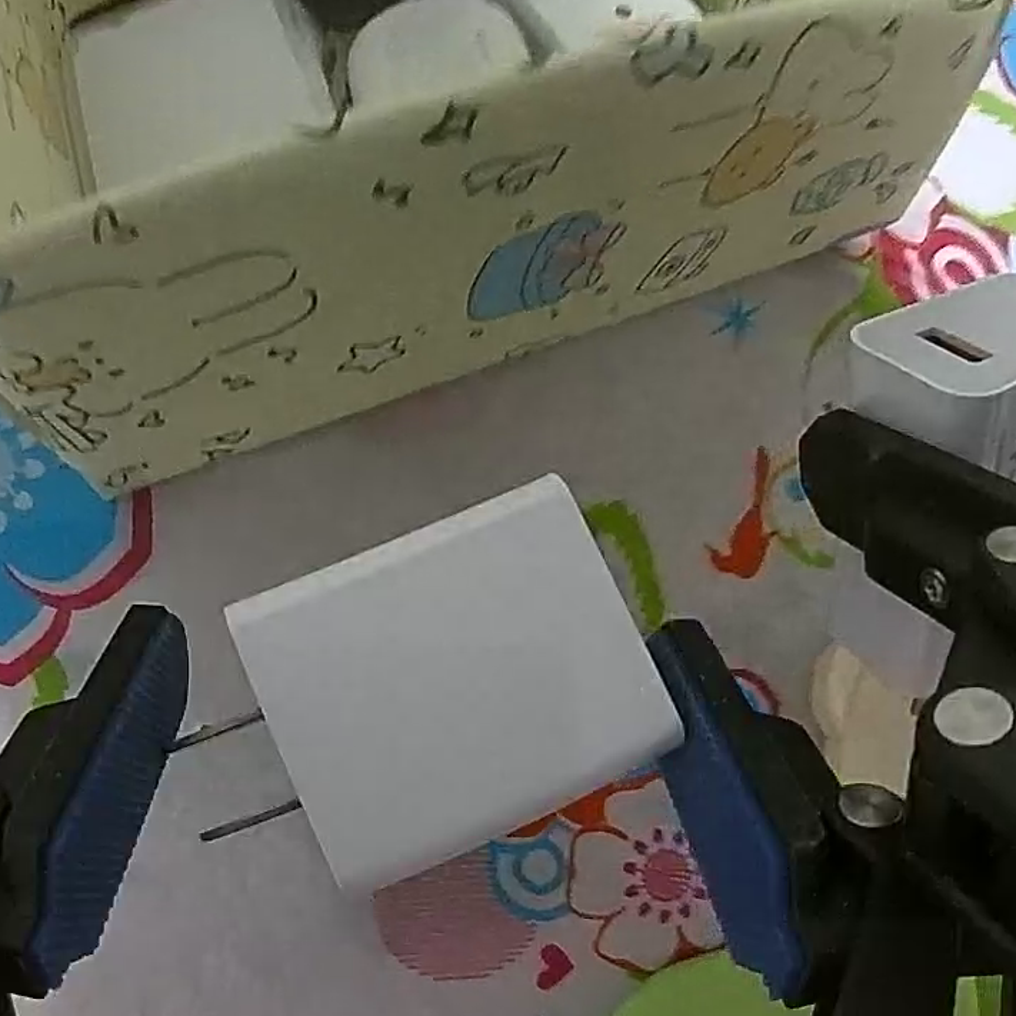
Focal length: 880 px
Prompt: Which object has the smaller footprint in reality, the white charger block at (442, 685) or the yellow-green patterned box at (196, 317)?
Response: white charger block

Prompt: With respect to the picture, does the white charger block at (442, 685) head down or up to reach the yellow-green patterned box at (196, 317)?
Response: up

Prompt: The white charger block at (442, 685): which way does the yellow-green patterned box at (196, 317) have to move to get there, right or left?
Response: right

